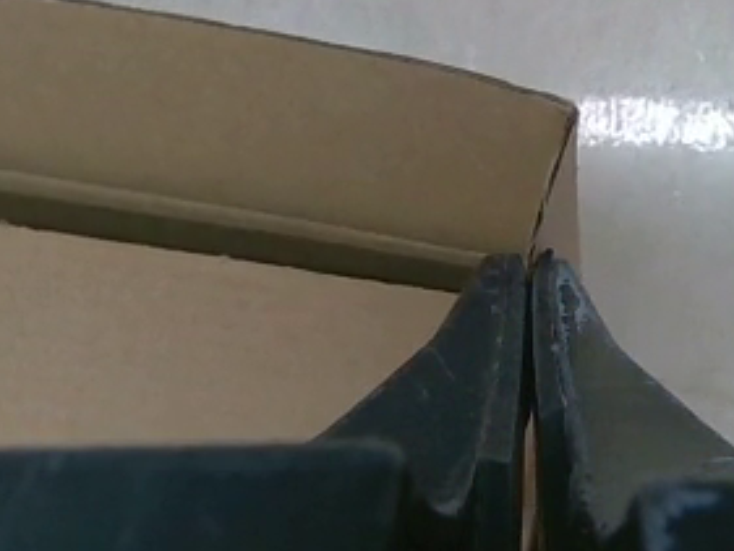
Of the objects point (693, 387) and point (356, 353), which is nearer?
point (356, 353)

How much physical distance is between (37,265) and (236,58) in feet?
0.217

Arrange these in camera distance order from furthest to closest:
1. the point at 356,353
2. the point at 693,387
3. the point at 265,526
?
the point at 693,387 → the point at 356,353 → the point at 265,526

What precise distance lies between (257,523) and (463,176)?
150 millimetres

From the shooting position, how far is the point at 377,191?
7.51 inches

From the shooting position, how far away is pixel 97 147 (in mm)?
210

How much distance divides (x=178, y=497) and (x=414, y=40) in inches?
13.04

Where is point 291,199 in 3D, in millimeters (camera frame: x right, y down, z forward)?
(-14, -15, 199)

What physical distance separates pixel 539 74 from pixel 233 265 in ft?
0.557

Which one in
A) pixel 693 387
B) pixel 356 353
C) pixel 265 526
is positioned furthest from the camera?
pixel 693 387

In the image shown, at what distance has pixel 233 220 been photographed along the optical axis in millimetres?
207

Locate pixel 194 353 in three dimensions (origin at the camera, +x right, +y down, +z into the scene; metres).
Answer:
(-0.033, 0.015, 0.211)

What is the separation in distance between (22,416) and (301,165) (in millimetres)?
76

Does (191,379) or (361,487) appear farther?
(191,379)

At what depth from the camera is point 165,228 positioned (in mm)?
214

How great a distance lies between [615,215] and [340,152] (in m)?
0.175

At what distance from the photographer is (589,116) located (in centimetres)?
33.9

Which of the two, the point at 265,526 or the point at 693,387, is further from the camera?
the point at 693,387

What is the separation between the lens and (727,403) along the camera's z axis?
333mm

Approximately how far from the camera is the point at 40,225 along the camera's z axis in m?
0.226

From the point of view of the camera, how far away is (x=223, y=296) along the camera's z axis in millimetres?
211

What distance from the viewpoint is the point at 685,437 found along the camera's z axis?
8.4 centimetres

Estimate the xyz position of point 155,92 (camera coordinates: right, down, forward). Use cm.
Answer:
(-3.9, -3.4, 19.6)
